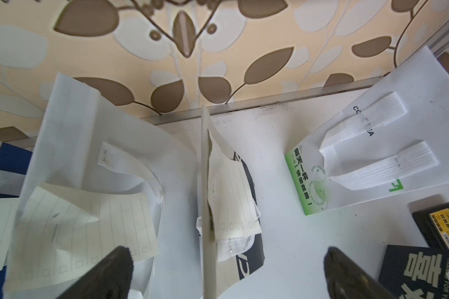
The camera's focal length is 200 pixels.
Where's the lined receipt at (73, 225) relative to the claw, left or right?

That's left.

In the approach direction, what's the distance between the fingertips and the lined receipt at (73, 225), in cm?

About 5.8 cm, forward only.

